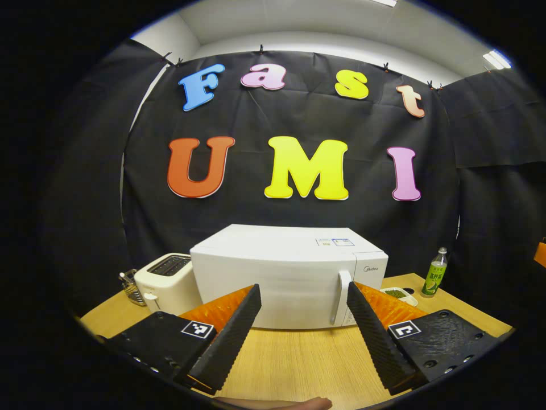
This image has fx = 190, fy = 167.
(1) Now find how far the point at <412, 295> is from the point at <253, 113>.
Options: 106.6 cm | 190.4 cm | 59.7 cm | 33.5 cm
Solution: 106.6 cm
(2) What's the camera depth reading for the point at <259, 112>?
Options: 74.7 cm | 52.4 cm | 106.4 cm
Solution: 74.7 cm
(3) The point at <175, 296> and the point at <169, 146>: which is further from the camera?
Options: the point at <169, 146> | the point at <175, 296>
Solution: the point at <169, 146>
